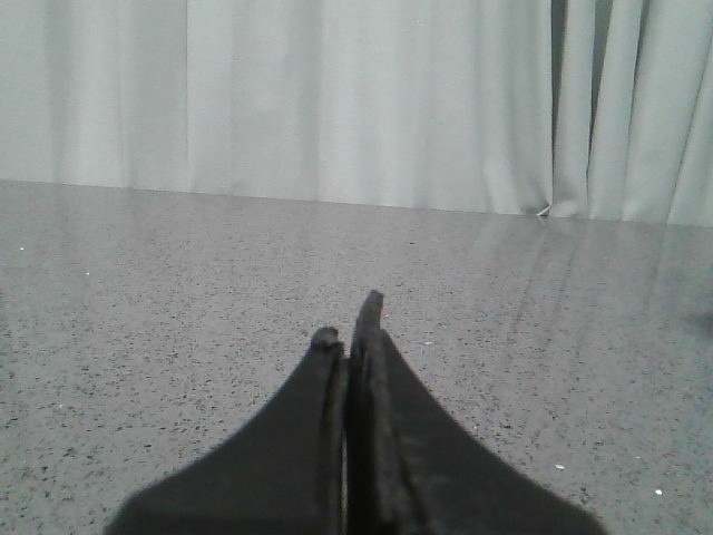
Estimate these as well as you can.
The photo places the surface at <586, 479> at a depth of 260 millimetres.
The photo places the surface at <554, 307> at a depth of 466 millimetres.
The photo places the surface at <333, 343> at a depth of 112 millimetres.
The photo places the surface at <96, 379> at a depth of 311 millimetres.
